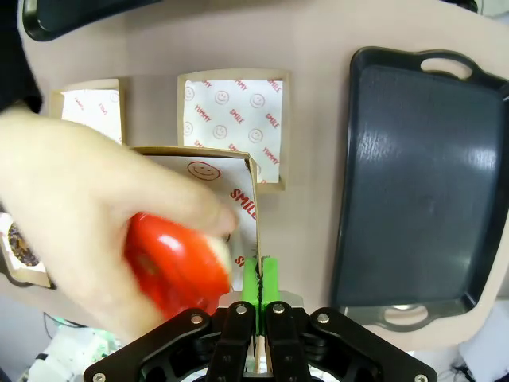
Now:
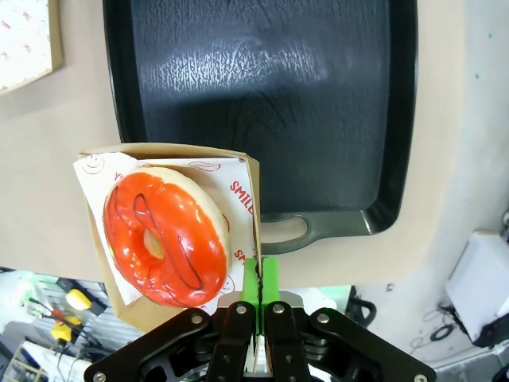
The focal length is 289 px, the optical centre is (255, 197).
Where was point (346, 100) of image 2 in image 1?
[465, 235]
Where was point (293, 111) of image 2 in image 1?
[438, 241]
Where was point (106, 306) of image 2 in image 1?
hidden
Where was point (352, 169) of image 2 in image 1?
[458, 275]
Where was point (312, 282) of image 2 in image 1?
[413, 347]
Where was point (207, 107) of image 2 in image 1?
[393, 237]
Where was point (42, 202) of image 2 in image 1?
hidden
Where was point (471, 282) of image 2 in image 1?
[484, 343]
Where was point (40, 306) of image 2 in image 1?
hidden
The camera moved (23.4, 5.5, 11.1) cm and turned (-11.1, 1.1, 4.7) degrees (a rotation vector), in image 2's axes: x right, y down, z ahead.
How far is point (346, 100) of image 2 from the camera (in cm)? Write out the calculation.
In image 1: (465, 235)
Lens distortion: too large to triangulate
Depth ~ 26.2 cm
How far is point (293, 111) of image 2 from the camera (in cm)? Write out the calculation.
In image 1: (438, 241)
Lens distortion: too large to triangulate
Depth ~ 26.9 cm
